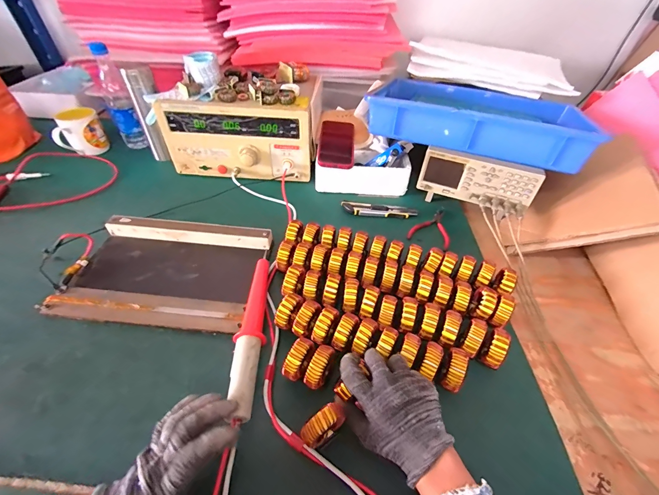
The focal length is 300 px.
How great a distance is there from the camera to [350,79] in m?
0.818

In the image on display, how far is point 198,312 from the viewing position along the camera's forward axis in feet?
1.464

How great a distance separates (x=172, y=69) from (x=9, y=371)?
75.5cm

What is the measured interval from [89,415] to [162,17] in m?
0.911

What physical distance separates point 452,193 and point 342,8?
0.513 m

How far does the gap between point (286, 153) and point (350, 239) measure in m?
0.271

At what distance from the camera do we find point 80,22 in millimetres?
795

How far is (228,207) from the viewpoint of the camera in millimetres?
628

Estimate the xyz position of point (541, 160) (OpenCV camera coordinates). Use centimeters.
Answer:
(37.8, -15.4, 53.7)

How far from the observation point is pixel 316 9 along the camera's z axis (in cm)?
72.1

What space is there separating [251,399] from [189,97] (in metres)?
0.583

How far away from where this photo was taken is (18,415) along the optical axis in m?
0.350

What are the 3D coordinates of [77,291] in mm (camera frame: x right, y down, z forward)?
(-384, 67, 463)

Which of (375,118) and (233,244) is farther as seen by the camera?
(375,118)

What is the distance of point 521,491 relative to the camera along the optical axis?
0.314 meters

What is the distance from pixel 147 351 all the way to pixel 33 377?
0.133 m

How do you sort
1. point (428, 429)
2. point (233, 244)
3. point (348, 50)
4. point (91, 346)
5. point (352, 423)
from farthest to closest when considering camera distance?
1. point (348, 50)
2. point (233, 244)
3. point (91, 346)
4. point (352, 423)
5. point (428, 429)

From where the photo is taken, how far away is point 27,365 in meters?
0.393

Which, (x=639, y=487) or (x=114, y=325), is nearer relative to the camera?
(x=639, y=487)

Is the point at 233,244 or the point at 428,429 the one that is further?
the point at 233,244

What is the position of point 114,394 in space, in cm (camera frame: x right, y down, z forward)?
(-26.3, 17.9, 37.1)

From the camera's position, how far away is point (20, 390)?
1.220 feet

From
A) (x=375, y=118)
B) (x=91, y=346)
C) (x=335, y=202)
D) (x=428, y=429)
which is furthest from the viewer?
(x=335, y=202)
